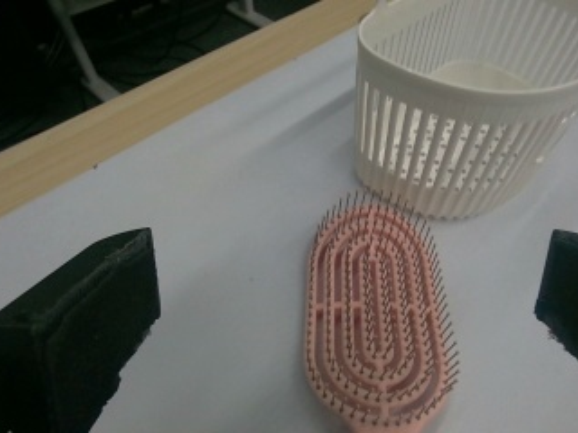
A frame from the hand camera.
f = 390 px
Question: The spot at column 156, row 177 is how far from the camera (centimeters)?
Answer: 28.2cm

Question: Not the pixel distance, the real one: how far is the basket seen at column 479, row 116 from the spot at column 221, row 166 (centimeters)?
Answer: 17.6cm

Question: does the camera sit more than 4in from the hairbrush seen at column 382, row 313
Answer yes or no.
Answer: yes

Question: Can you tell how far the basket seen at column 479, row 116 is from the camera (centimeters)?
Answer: 17.4cm

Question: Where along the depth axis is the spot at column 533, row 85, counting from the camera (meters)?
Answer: 0.268m

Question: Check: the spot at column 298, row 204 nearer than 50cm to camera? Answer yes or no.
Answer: yes

